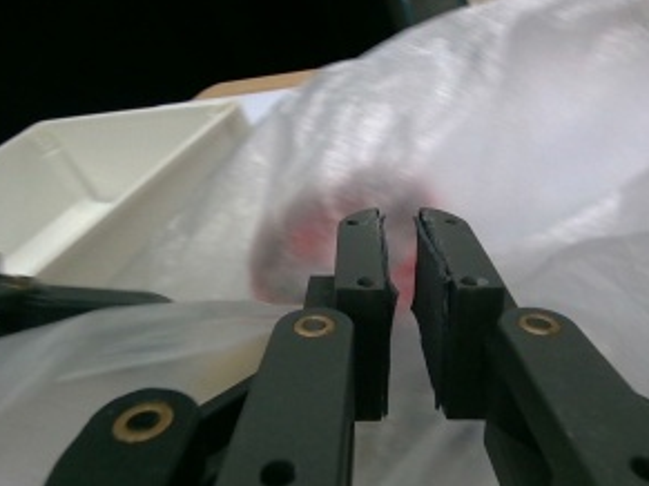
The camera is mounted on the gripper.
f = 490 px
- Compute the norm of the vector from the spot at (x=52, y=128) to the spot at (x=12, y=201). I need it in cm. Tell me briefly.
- Around 7.5 cm, point to point.
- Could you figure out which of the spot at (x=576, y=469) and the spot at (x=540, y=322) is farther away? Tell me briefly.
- That would be the spot at (x=540, y=322).
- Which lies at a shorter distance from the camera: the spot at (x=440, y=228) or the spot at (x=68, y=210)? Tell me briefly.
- The spot at (x=440, y=228), it seems.
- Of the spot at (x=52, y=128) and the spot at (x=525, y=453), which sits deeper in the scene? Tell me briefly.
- Looks like the spot at (x=52, y=128).
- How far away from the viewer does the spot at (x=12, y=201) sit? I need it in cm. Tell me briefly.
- The spot at (x=12, y=201) sits about 46.1 cm away.
